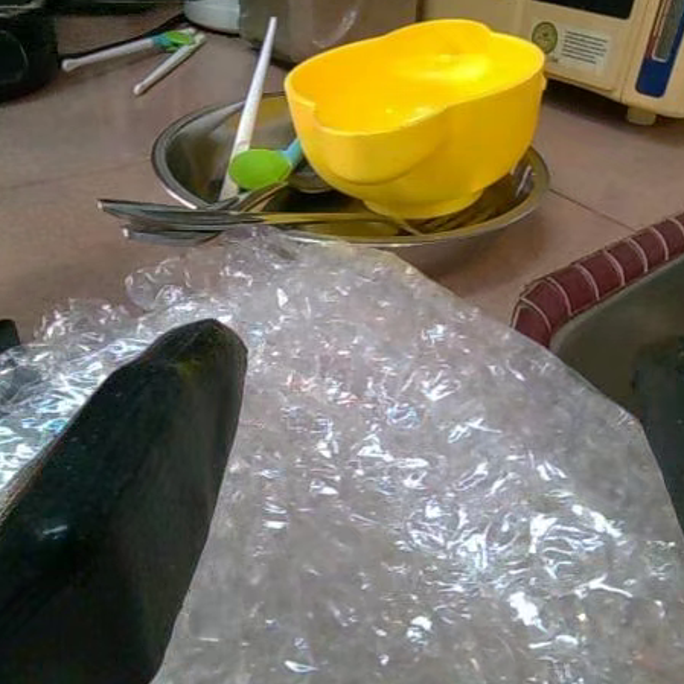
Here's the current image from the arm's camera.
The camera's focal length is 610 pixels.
estimated width of the bowl located at (430, 153) (centimeters)	9.4
